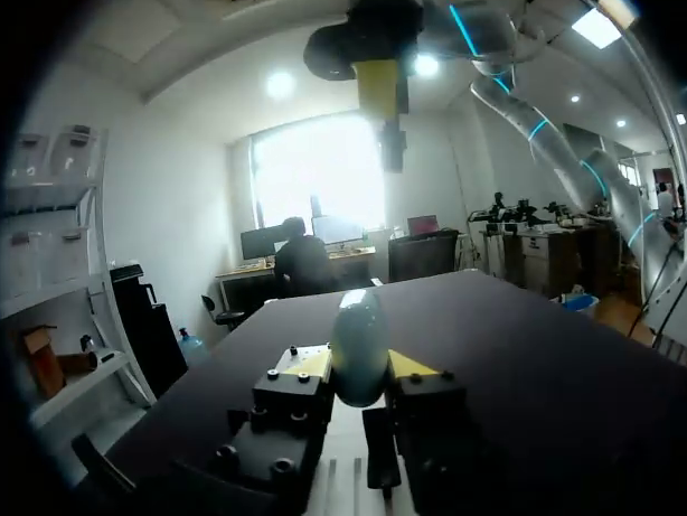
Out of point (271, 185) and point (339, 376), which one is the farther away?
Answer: point (271, 185)
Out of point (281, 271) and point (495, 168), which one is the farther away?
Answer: point (495, 168)
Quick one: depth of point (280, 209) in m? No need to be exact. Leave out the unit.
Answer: 2.9
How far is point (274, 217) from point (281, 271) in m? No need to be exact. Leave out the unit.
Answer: 1.4
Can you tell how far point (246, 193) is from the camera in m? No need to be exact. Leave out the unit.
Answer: 2.9
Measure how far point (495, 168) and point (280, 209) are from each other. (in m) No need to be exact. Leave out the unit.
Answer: 2.7
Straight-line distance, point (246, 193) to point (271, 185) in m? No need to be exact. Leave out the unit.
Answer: 0.4
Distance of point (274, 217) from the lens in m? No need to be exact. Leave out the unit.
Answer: 2.9
